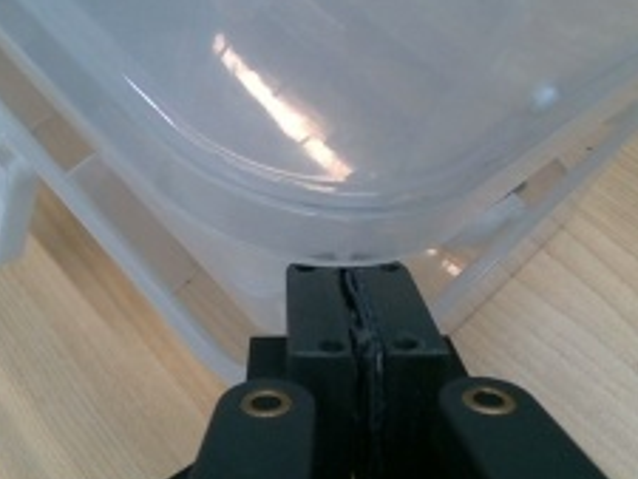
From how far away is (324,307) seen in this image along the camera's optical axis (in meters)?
0.093

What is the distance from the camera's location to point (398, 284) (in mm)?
101

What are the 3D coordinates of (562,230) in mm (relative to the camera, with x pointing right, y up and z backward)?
(105, 3, -270)

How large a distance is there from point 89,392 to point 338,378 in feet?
0.637

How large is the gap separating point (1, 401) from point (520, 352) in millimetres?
210

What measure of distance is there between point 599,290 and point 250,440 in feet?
0.750

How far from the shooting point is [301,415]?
69 millimetres

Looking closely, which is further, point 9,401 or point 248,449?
point 9,401

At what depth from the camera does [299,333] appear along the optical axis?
85 millimetres

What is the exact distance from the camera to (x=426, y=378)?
0.079 metres

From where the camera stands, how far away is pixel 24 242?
0.212 metres

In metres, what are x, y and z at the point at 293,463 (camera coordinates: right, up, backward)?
(-0.003, -0.022, -0.060)

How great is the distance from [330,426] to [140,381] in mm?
183

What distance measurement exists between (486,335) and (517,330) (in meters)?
0.013

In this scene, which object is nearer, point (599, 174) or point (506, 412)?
point (506, 412)

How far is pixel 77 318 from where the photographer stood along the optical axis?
0.258 m

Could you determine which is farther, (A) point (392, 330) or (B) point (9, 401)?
(B) point (9, 401)

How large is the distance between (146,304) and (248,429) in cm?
20.5

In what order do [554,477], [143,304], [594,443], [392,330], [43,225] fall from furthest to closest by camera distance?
[43,225] → [143,304] → [594,443] → [392,330] → [554,477]

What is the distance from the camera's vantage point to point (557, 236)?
0.269 metres

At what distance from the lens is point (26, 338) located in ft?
0.834

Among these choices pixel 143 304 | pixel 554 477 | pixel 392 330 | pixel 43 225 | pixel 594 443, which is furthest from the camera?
pixel 43 225

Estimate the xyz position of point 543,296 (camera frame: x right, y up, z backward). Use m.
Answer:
(0.092, -0.024, -0.257)
